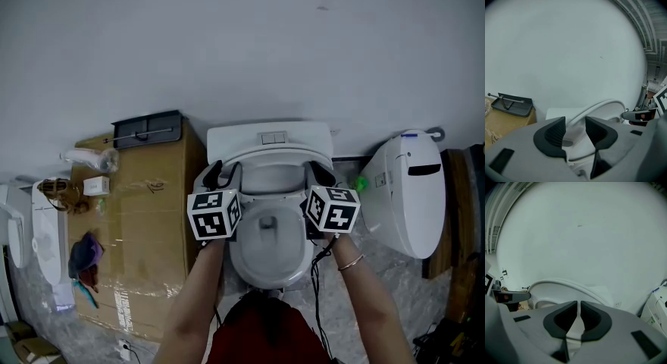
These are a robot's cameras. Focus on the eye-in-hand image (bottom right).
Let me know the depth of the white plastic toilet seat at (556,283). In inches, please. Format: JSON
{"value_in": 4.8}

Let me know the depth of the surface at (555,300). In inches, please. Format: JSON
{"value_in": 5.0}

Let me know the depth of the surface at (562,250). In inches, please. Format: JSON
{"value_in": 12.5}

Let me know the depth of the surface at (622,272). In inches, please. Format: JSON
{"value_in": 10.6}

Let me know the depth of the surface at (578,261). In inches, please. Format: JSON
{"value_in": 12.4}

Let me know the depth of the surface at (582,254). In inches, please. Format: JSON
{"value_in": 11.7}

